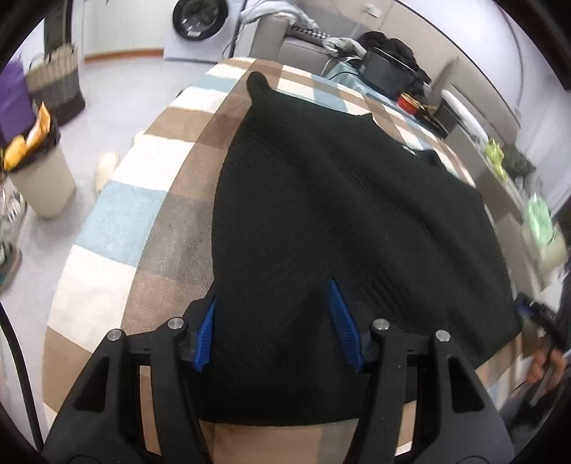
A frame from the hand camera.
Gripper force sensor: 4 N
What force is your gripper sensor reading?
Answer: 4 N
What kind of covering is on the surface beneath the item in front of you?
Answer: It is a checked covering in brown, cream and pale blue.
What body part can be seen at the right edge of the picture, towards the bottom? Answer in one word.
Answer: Hand
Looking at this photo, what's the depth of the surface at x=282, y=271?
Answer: ~13.2 cm
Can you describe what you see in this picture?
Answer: A black piece of fabric lies spread over a checked table in front of two black gripper fingers with blue parts, with a cluttered room and part of a person's hand in view.
